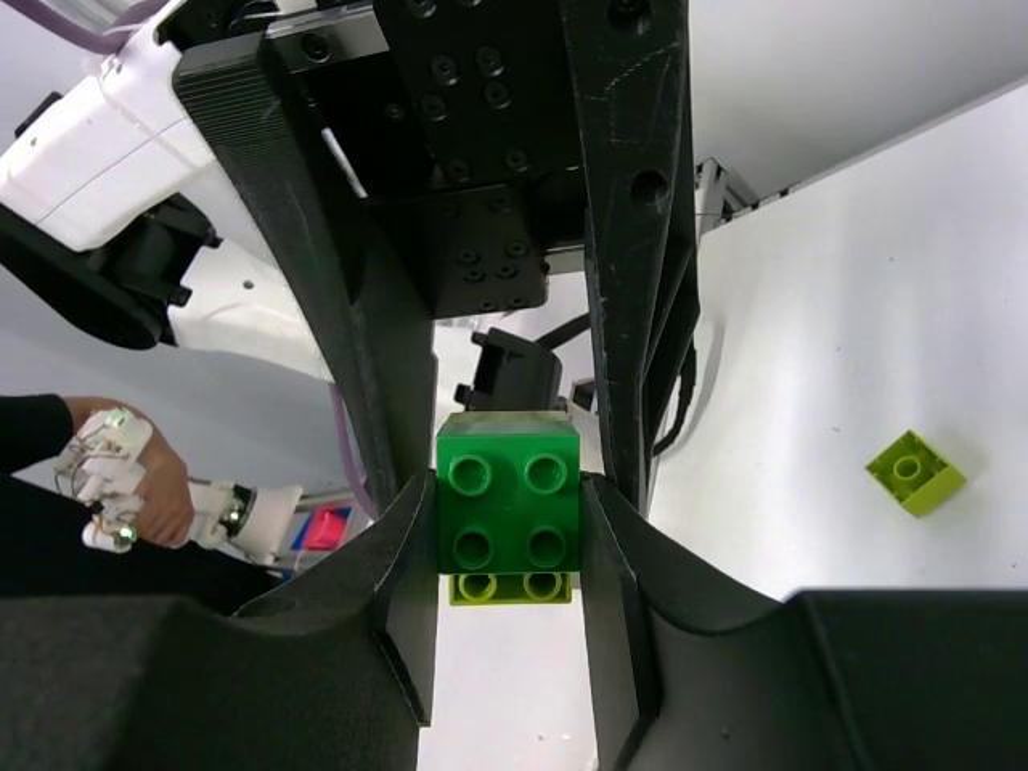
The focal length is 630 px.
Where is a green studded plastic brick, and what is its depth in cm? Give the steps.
Pixel: (919, 477)
Edge pixels: (893, 496), (936, 453)
Span in pixels = √((936 − 893)² + (496 − 453)²) = 61 px
Actual span ≈ 3.1 cm
Distance from the camera = focal length × actual span / span in pixels = 630 × 3.1 / 61 = 32.0 cm
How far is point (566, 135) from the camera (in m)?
0.149
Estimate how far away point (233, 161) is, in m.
0.135
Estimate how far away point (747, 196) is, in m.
0.663
